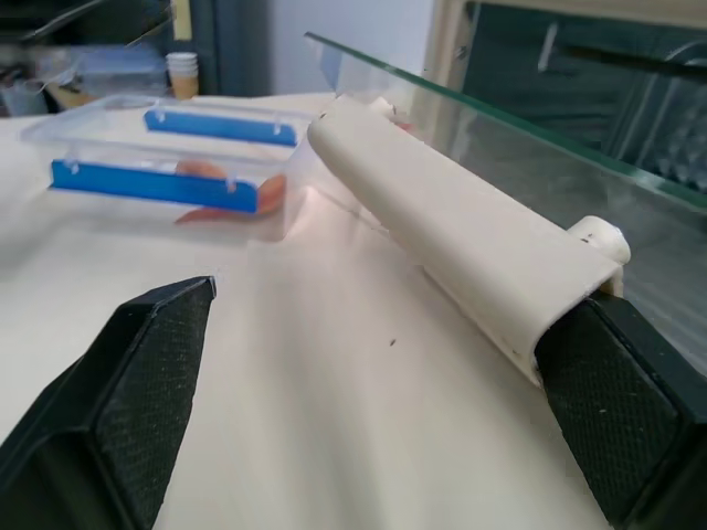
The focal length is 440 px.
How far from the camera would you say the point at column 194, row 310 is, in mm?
90 millimetres
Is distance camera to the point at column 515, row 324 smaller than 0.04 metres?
No
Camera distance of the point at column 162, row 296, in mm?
79 millimetres
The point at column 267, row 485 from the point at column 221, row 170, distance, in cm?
20.2 centimetres
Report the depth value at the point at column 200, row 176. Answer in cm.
29.3 centimetres
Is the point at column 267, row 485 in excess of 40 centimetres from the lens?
No
